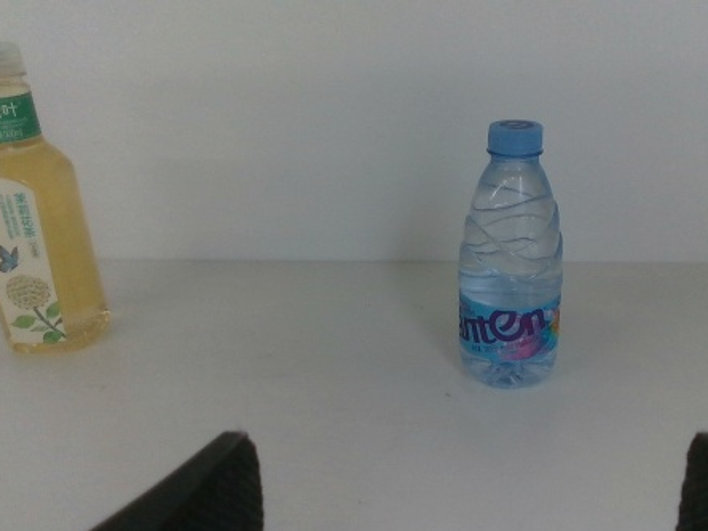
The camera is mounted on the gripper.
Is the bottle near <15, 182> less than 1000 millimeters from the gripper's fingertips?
Yes
